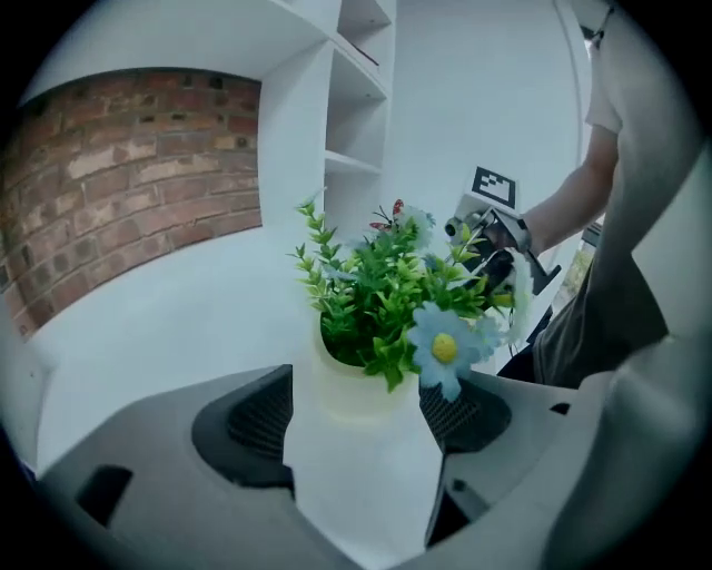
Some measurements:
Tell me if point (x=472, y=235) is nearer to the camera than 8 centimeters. Nope
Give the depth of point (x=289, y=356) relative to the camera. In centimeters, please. About 19.5 centimeters from the camera.
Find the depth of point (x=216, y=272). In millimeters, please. Close to 304 millimeters.
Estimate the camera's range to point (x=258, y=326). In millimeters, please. It's roughly 229 millimeters from the lens.
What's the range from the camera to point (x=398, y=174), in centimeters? 45.2 centimeters or so.
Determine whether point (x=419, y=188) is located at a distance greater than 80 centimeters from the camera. Nope
